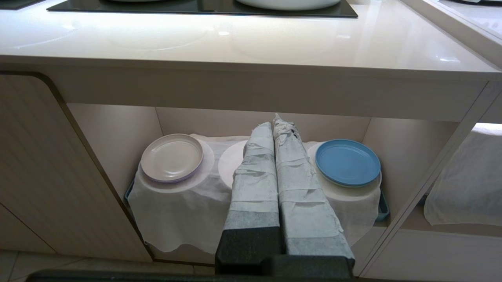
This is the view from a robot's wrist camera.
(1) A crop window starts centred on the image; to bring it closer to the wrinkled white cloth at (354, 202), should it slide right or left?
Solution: right
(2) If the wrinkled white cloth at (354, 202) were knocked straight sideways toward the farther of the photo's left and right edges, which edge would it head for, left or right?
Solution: left
